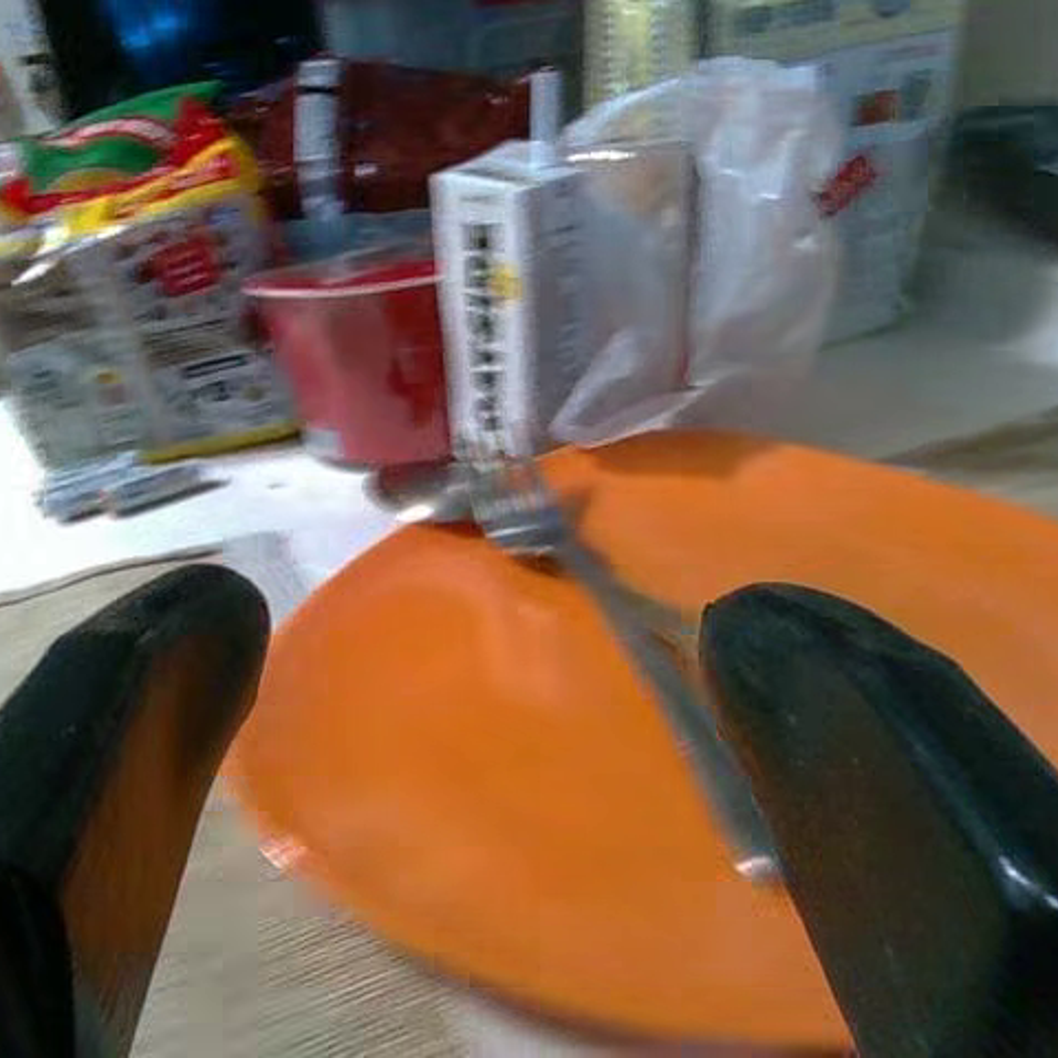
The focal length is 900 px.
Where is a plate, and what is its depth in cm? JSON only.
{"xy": [455, 754], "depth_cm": 20.8}
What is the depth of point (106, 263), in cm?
40.2
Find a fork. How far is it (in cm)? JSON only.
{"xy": [519, 512], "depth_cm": 29.1}
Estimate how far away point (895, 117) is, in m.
0.392
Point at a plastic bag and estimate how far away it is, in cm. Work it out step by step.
Position in the image: (710, 164)
Edges: (691, 424), (707, 63)
Size in pixels = √((707 − 691)² + (424 − 63)²) = 361 px
Real size ≈ 11.7 cm
Depth = focal length × real size ÷ size in pixels = 900 × 11.7 ÷ 361 = 29.2 cm
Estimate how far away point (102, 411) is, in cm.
43.2
